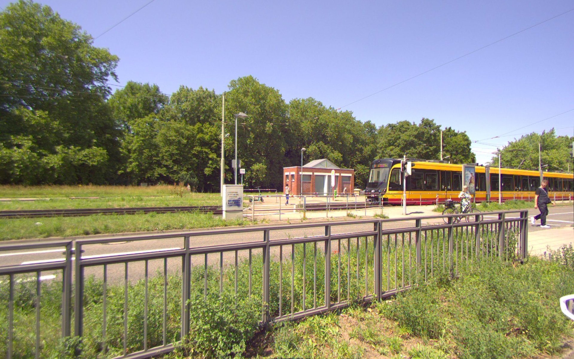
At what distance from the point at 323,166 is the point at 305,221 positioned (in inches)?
892

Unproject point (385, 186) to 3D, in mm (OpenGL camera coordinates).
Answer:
(6665, -312, -20400)

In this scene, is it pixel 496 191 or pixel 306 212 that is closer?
pixel 306 212

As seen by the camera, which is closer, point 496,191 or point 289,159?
point 496,191

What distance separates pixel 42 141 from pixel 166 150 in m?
15.7

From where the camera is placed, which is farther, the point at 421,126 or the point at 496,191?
the point at 421,126

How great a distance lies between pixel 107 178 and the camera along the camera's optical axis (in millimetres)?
41536

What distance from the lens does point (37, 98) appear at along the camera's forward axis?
3542 centimetres

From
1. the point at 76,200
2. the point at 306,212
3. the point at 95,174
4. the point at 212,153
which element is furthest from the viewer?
the point at 212,153

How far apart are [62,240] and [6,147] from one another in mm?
32127

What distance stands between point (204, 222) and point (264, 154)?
178 ft

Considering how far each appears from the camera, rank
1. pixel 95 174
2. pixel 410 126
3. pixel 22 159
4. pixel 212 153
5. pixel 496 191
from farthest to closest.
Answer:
pixel 410 126
pixel 212 153
pixel 95 174
pixel 22 159
pixel 496 191

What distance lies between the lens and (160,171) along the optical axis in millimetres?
48699

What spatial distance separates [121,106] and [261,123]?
30.5 meters

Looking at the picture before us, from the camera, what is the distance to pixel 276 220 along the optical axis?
484 inches

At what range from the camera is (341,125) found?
70082 millimetres

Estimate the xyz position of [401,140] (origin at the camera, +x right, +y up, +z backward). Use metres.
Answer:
(23.08, 8.10, -60.65)

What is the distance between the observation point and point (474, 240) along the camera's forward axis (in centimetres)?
524

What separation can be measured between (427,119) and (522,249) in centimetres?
6073

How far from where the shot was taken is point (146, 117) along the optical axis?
57654 millimetres

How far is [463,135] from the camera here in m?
72.9

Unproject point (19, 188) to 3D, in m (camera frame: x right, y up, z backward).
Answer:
(-24.87, -0.65, -27.12)

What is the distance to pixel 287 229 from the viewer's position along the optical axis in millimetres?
10241
